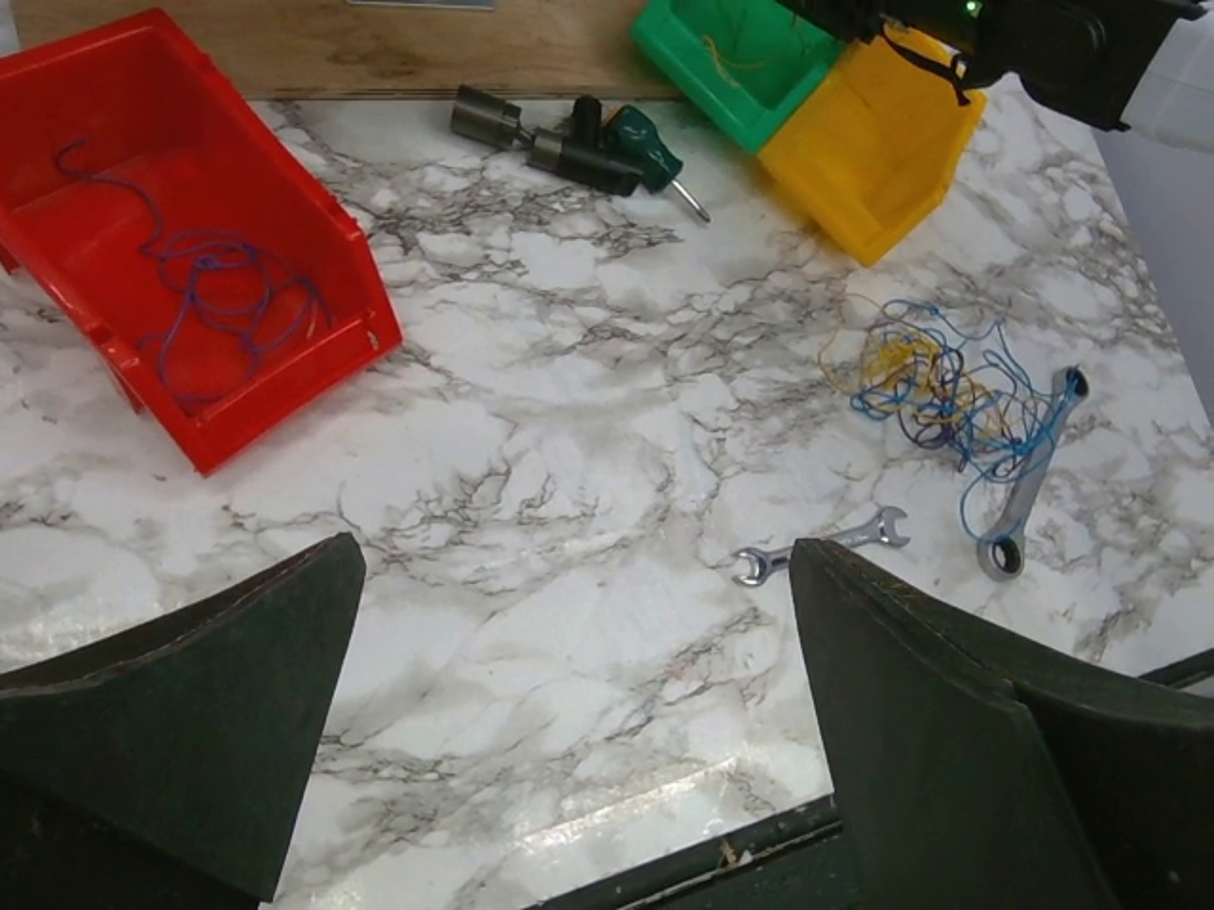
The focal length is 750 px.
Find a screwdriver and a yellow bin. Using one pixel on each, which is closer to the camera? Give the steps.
Screwdriver: pixel (630, 133), depth ≈ 49.4 cm
Yellow bin: pixel (865, 152), depth ≈ 59.7 cm
Compare the depths: 49.4 < 59.7
Closer: screwdriver
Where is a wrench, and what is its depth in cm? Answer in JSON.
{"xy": [879, 529], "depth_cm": 51.6}
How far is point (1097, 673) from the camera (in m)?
0.081
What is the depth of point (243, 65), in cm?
42.0
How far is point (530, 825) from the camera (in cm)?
37.6
